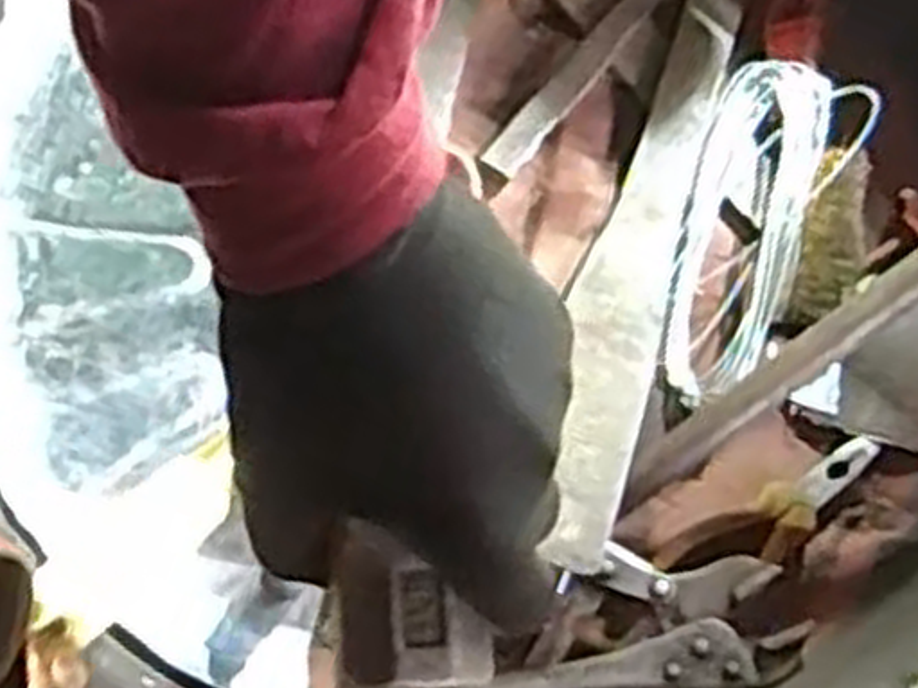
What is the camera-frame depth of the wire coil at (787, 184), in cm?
80.4
